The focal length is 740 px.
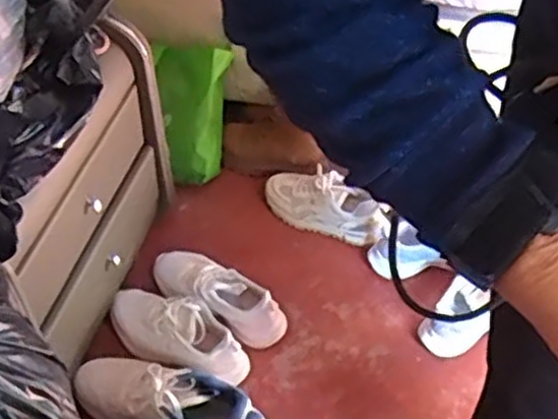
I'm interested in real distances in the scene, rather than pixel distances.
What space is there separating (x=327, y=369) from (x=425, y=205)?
922 millimetres

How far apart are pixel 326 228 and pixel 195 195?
0.26 meters

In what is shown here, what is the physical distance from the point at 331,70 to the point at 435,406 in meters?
0.95

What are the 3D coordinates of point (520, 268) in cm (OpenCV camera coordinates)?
(10.0, 2.4, 30.5)

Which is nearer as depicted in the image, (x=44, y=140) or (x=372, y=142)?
(x=372, y=142)

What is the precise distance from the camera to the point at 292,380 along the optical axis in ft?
3.88

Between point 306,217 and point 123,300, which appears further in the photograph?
point 306,217

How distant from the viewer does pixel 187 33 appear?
1373 mm

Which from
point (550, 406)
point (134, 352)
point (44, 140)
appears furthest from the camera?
point (134, 352)

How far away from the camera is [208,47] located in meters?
1.40

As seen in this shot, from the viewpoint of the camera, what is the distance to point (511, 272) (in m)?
0.31

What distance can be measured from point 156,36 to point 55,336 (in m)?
0.59

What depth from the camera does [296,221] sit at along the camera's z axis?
136.4cm

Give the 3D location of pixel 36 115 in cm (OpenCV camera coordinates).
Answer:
(-30.8, -11.9, 94.3)

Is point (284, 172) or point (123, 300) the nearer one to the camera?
point (123, 300)

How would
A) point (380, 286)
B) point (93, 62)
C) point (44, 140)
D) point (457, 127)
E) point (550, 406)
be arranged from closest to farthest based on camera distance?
1. point (457, 127)
2. point (550, 406)
3. point (44, 140)
4. point (93, 62)
5. point (380, 286)

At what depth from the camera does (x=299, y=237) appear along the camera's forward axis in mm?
1366

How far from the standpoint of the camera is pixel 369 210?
129.4 centimetres

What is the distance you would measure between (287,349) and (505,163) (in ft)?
3.12

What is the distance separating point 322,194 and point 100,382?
490mm

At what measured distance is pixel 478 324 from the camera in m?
1.19

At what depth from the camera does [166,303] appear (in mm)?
1186

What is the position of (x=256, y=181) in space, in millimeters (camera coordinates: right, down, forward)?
(-44, -55, 1448)
